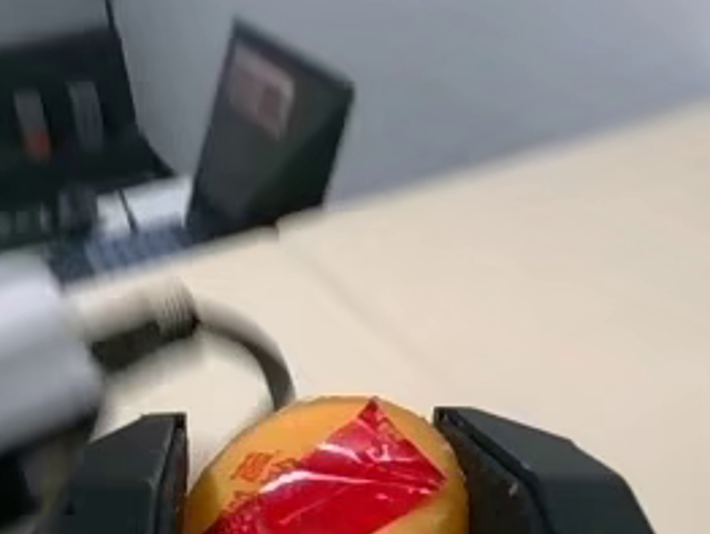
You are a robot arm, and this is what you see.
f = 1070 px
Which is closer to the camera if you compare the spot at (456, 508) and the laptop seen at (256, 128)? The spot at (456, 508).
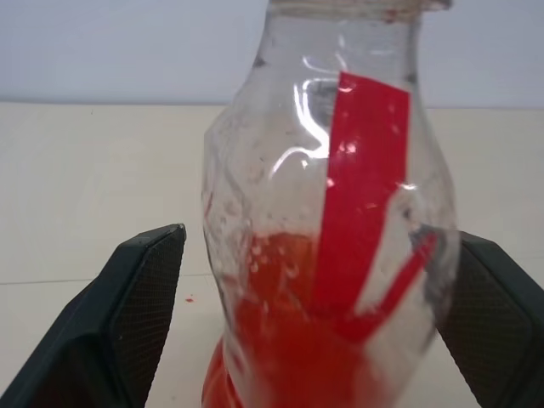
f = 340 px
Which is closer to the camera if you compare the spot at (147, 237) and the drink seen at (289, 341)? The drink seen at (289, 341).
